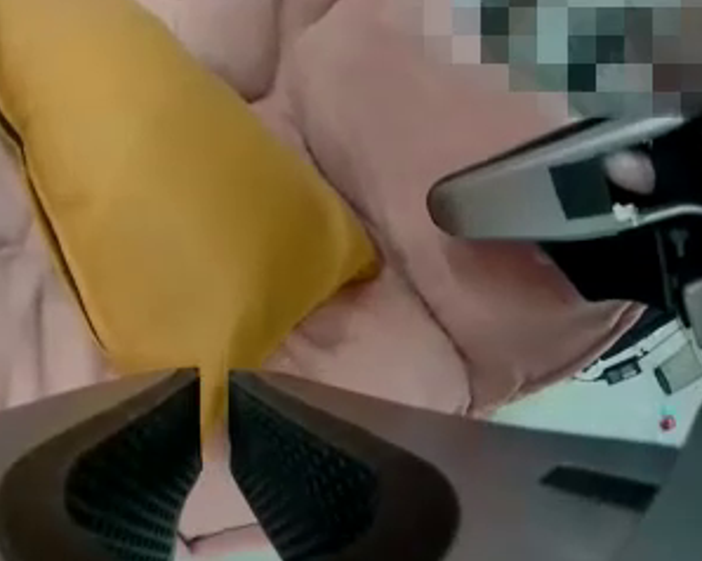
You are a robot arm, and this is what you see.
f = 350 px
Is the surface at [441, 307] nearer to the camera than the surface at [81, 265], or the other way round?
the surface at [81, 265]
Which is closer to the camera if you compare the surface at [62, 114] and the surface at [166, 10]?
the surface at [62, 114]
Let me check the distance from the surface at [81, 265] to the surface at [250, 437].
~10.7 centimeters
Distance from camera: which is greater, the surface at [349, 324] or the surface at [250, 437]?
the surface at [349, 324]
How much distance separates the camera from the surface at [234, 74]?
~34.3 centimeters
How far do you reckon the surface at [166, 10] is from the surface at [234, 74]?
~11.6 centimeters
